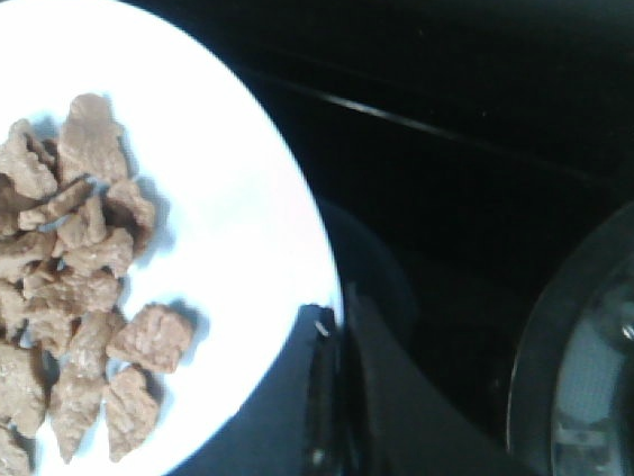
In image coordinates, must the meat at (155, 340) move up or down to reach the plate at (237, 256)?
up

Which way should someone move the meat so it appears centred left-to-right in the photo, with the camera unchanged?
right

